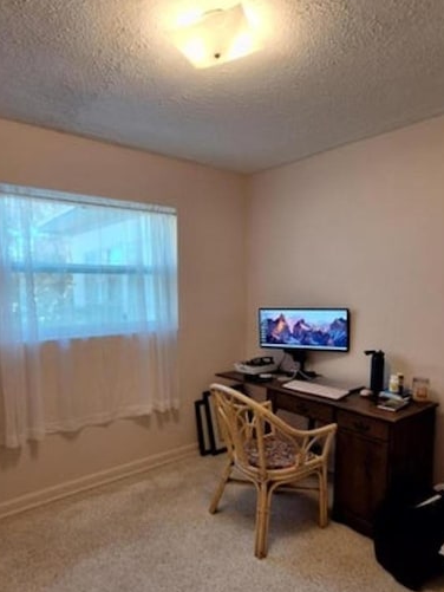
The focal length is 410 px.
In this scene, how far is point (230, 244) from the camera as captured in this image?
140 inches

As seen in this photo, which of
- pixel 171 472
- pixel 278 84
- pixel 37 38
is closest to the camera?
pixel 37 38

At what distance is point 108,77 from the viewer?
201cm

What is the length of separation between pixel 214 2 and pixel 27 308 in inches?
72.0

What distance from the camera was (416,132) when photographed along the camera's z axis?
2553 millimetres

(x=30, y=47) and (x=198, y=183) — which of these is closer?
(x=30, y=47)

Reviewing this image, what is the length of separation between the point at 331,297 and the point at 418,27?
1673 mm

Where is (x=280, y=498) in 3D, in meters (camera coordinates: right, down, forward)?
(0.38, 1.34, 2.59)

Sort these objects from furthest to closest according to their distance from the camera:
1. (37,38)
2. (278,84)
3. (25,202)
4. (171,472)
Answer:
(171,472), (25,202), (278,84), (37,38)

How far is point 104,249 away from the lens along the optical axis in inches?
110

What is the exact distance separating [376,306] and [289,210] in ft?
3.49

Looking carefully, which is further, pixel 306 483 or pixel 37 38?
pixel 306 483

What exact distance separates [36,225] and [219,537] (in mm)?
2100

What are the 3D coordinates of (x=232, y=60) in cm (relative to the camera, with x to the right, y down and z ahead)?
(4, -100, 187)

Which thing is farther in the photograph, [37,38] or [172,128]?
[172,128]

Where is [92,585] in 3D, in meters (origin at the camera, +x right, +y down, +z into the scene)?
(-0.60, 1.35, 1.77)

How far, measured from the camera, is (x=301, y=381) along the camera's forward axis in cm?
289

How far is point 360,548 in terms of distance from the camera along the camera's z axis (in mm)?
2037

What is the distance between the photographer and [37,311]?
2492 millimetres

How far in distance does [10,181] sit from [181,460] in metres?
2.27

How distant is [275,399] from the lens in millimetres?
2782

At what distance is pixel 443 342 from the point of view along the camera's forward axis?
2.39 m

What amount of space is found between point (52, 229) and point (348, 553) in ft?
8.18
